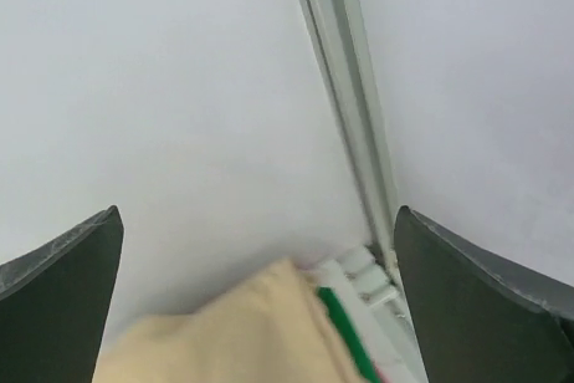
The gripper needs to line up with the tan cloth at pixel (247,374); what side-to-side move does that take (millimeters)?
Left 10 mm.
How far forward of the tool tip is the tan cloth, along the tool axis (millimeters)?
36 mm.
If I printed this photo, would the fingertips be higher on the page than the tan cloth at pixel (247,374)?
Yes.
